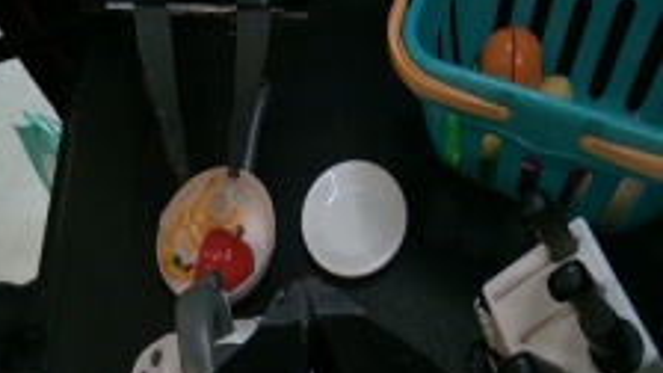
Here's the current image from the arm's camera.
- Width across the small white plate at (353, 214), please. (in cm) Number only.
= 10.0
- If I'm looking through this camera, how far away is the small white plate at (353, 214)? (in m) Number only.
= 0.461
